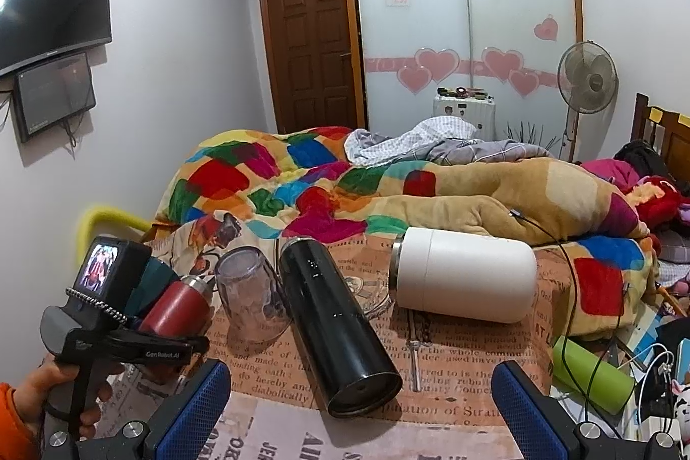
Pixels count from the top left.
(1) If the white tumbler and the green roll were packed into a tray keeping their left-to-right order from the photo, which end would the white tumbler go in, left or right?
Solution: Left
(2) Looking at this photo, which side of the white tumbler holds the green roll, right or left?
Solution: Right
